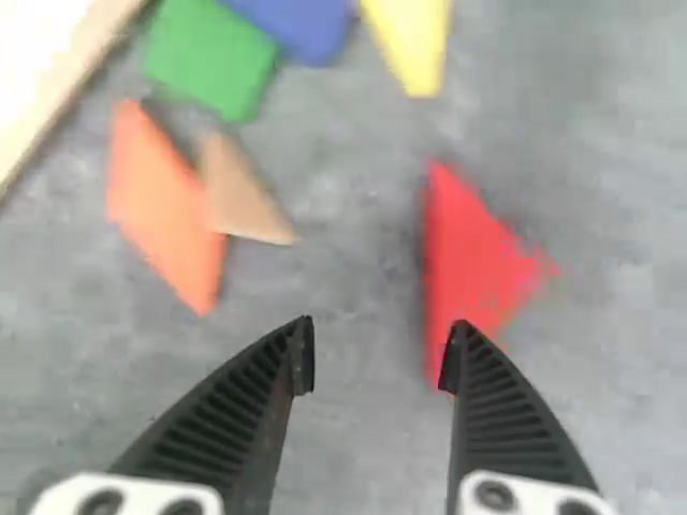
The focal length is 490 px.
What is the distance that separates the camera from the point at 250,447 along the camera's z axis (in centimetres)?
8.6

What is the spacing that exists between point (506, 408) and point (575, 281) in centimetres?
14.1

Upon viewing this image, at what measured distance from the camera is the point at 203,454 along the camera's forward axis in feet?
0.270

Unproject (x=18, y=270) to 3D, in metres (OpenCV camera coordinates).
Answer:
(-0.107, 0.007, 0.165)

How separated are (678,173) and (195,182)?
0.203m

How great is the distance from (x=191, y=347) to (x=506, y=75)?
0.514ft

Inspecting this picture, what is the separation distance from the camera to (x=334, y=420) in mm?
204

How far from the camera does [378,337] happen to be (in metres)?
0.200

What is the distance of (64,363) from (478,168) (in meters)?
0.170

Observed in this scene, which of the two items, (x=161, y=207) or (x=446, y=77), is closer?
(x=161, y=207)

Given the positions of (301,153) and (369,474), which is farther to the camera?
(369,474)

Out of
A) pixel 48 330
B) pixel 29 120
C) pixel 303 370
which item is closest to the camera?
pixel 303 370

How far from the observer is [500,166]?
194 millimetres

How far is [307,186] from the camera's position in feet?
0.588

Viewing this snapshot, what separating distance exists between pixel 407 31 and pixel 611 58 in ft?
0.288

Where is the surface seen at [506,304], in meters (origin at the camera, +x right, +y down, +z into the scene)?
(0.068, 0.021, 0.197)

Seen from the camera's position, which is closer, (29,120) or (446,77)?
(29,120)

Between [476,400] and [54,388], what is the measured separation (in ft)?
0.499

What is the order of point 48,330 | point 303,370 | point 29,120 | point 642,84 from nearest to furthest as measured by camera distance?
point 303,370, point 29,120, point 48,330, point 642,84

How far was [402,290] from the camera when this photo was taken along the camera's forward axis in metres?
0.198

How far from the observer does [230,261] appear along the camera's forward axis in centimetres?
17.9

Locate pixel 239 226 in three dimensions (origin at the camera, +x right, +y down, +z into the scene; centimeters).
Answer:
(-3.4, -0.8, 16.8)

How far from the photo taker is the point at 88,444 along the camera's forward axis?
0.182m
